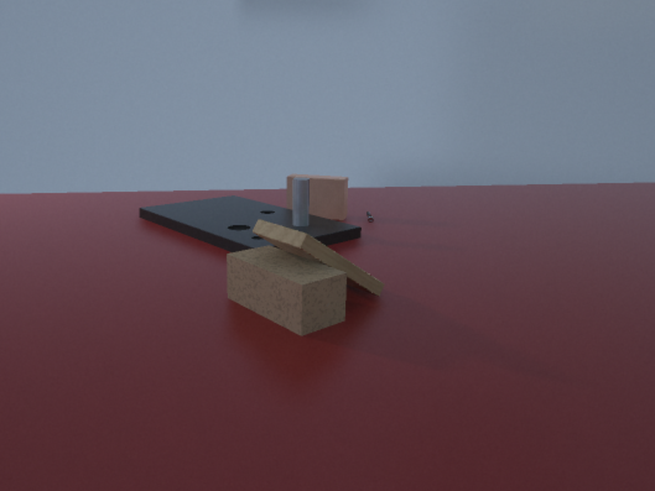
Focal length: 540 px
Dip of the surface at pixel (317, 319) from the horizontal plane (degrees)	90
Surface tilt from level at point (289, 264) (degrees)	0
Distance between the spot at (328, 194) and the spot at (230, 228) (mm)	120
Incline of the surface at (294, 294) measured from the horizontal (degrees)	90
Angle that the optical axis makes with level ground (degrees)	16
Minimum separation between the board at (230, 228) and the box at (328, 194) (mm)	4
